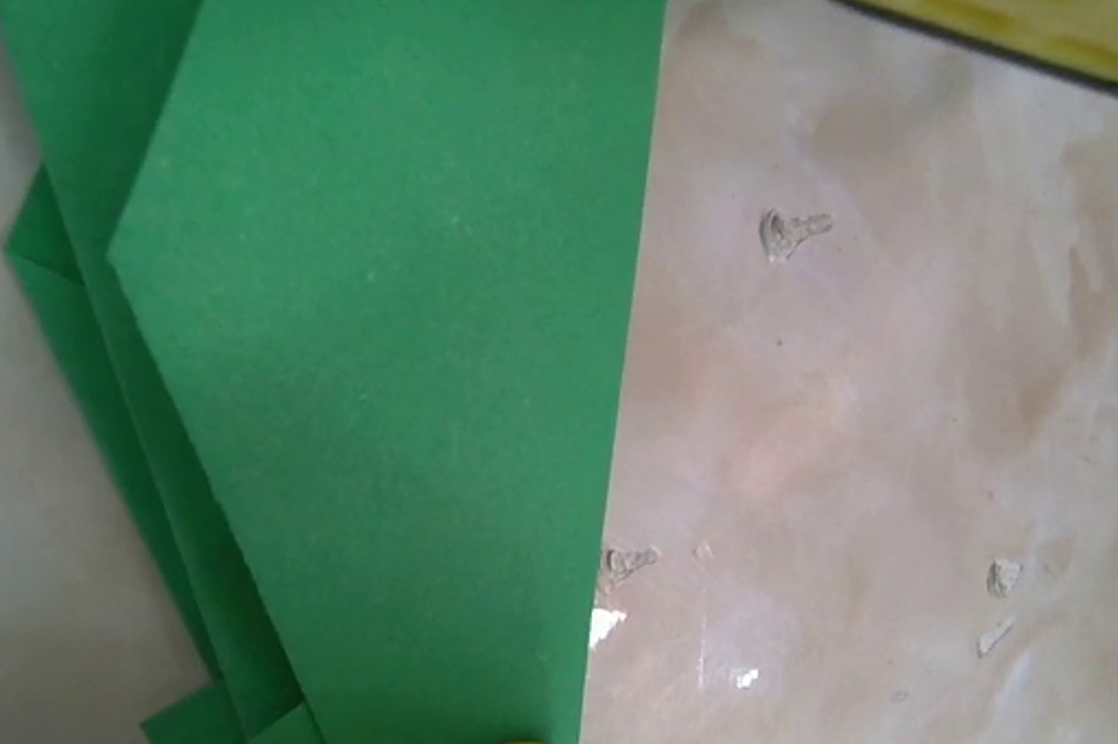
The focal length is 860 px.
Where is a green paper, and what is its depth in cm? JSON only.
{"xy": [381, 230], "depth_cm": 7.8}
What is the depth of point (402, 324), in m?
0.08
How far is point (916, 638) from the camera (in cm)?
13.1
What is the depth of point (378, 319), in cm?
7.8
